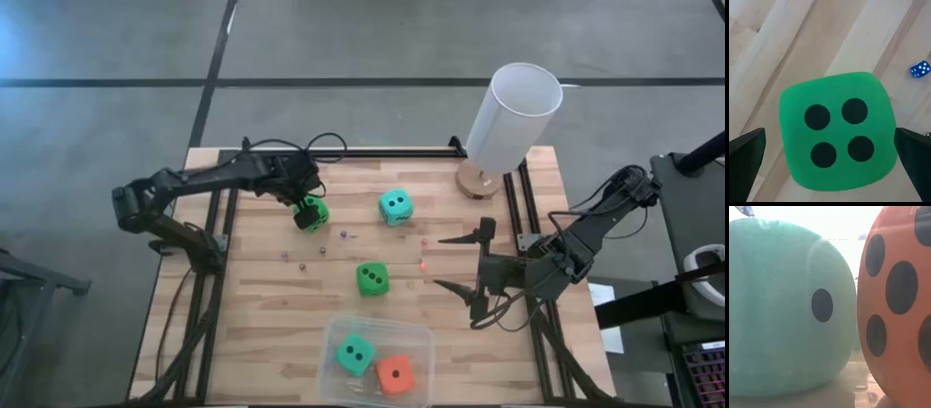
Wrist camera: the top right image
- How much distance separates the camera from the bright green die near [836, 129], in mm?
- Around 120 mm.
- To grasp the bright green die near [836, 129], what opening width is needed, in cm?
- My estimate is 7.6 cm.
